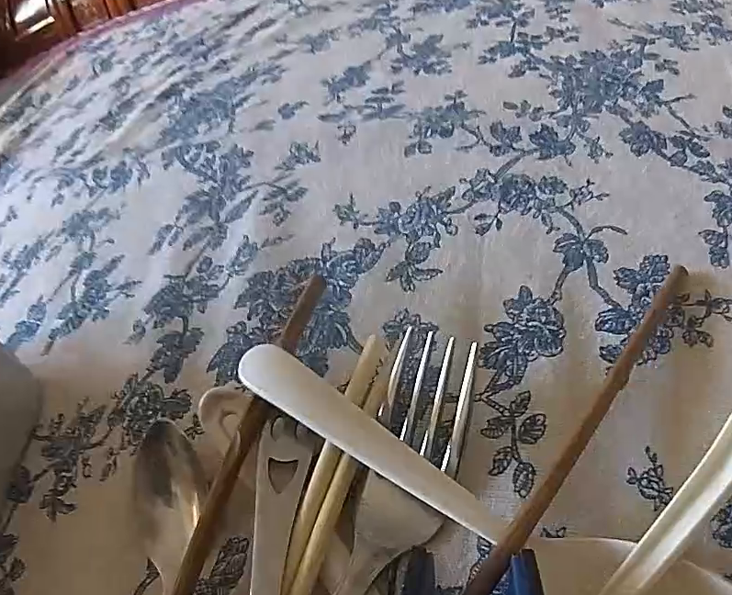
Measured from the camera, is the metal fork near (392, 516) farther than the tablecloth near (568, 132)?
no

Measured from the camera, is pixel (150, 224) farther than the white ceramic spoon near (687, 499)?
yes

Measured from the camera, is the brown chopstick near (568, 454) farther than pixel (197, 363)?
no

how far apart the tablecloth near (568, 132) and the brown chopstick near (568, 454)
around 15.3 centimeters

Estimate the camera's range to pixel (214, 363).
around 19.1 centimeters

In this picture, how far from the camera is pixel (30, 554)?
around 16.2 centimeters

